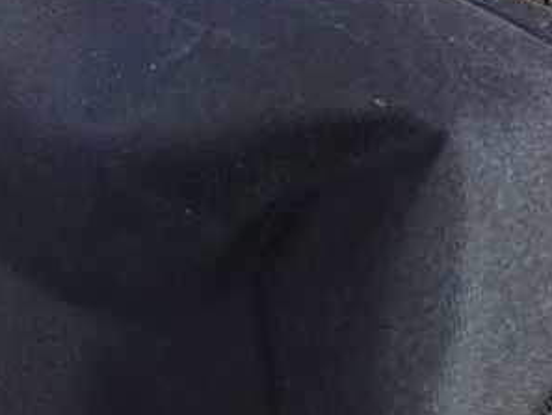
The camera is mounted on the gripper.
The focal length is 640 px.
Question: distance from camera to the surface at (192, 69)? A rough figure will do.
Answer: around 16 cm

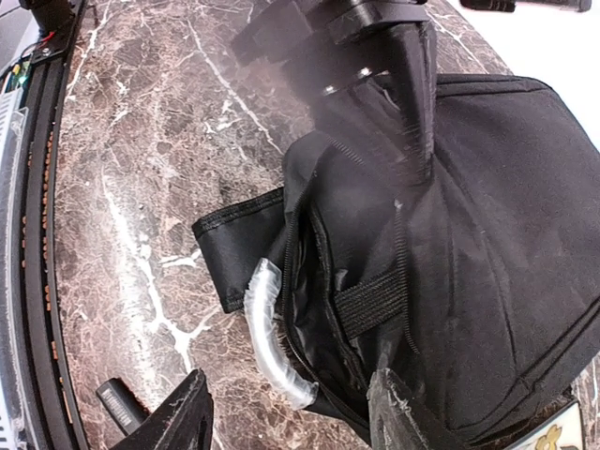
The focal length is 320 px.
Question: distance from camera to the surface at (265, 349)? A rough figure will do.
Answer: around 20 cm

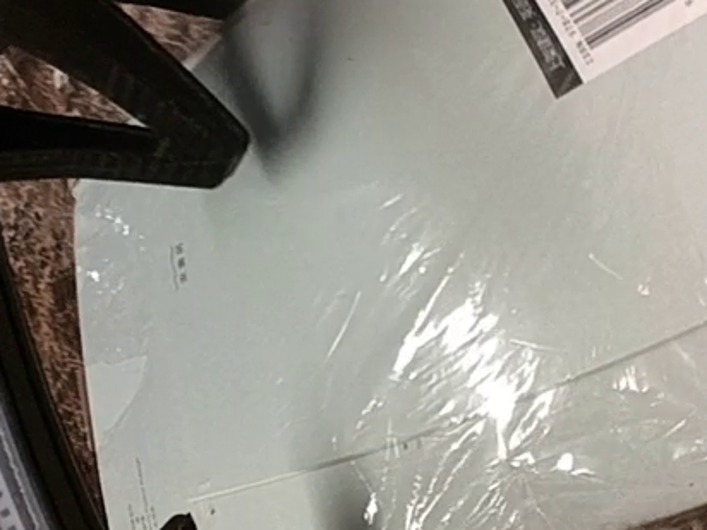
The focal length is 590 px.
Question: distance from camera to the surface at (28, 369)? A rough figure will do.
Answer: around 26 cm

